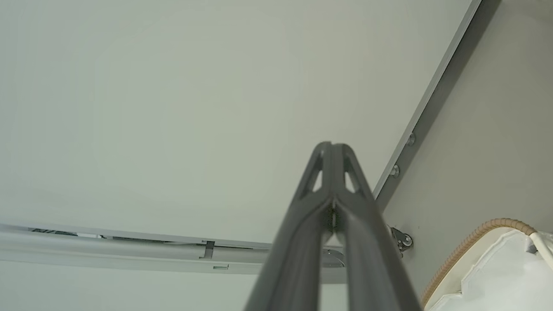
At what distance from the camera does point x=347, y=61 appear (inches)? 24.4 in
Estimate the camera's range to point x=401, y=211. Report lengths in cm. 82.9 cm
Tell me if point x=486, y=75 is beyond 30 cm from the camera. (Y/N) Y
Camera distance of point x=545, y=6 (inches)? 8.7 in
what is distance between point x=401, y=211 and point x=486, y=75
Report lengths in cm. 41.5 cm
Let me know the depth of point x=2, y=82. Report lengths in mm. 619 mm
